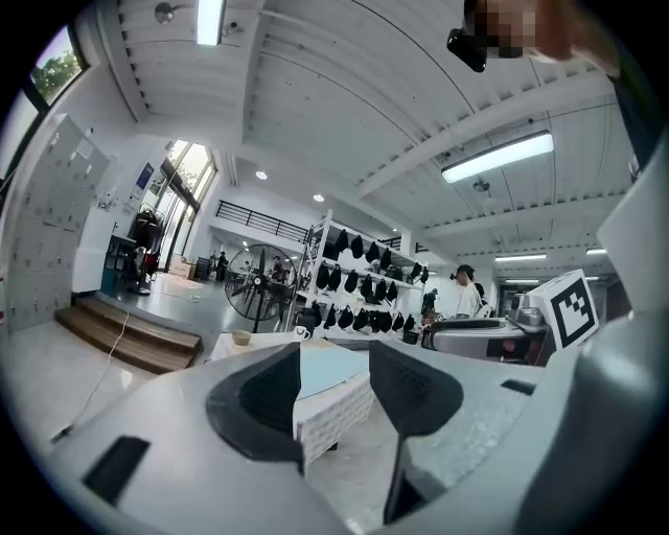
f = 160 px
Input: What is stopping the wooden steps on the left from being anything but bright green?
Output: They're brown, not green.
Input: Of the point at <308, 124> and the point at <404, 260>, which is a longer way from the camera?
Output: the point at <404, 260>
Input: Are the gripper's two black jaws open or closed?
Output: Open, with a gap between.
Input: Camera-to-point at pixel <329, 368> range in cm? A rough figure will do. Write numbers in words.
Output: seventy-one centimetres
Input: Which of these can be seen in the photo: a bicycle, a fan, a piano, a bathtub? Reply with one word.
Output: Fan
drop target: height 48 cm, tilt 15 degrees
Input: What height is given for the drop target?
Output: The drop target's height is 48 cm.
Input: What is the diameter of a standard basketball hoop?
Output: A standard basketball hoop is 18 inches, or about 46 cm, across.
